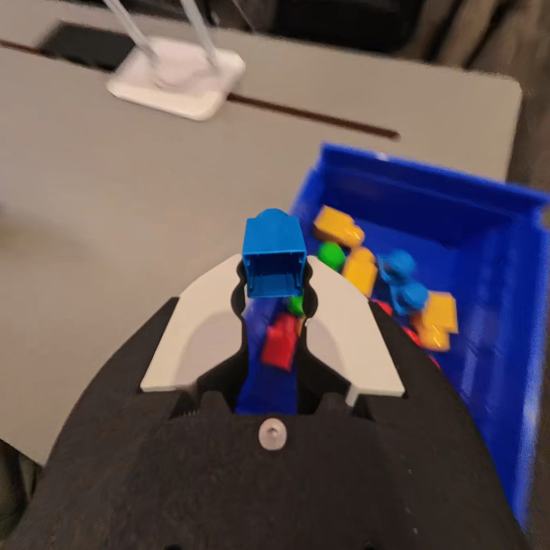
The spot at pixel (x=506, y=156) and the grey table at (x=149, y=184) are 54 centimetres apart.
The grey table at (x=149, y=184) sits 37 centimetres from the camera.
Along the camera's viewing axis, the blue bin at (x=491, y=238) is 25 centimetres out.
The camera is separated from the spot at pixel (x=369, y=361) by 7 centimetres.
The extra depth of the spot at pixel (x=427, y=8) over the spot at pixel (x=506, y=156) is 122 centimetres.
